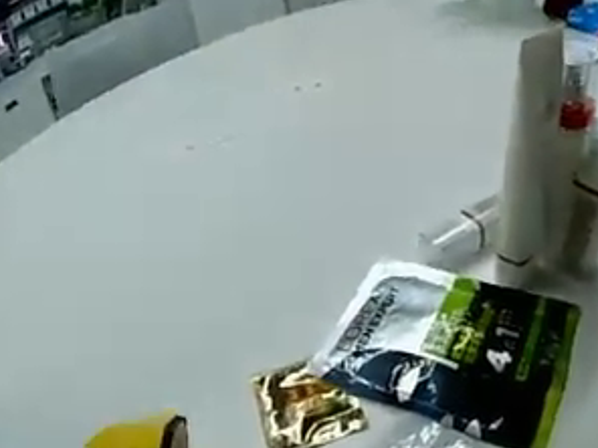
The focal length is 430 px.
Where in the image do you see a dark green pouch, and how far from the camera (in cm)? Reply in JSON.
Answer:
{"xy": [451, 350], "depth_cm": 25.3}

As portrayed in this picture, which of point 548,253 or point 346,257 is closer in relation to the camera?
point 548,253

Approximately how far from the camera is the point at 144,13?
1.068 meters

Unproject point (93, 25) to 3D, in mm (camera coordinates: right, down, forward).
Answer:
(-1851, -1630, 3053)

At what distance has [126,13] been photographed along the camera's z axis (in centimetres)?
343.4

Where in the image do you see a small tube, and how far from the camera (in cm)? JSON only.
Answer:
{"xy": [461, 233], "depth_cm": 30.6}

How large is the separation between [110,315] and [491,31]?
860 mm

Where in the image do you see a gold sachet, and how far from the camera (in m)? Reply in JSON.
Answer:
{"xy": [306, 408], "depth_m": 0.253}

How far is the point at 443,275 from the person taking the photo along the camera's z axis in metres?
0.306

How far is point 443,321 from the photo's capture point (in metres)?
0.272

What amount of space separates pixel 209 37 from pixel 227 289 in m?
2.658

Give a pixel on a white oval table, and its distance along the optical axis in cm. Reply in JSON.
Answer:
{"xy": [190, 186], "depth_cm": 49.8}

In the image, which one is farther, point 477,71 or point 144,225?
point 477,71

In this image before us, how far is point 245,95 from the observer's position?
69.1cm

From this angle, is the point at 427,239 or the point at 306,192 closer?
the point at 427,239

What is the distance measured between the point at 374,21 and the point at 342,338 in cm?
88.7

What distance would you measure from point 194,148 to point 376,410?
0.443m

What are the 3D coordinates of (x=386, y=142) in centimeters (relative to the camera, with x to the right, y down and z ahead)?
(9.9, -9.4, 47.6)

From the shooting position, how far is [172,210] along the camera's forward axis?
0.466 metres

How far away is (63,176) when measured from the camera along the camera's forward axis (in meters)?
0.639

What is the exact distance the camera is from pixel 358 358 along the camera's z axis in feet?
0.887
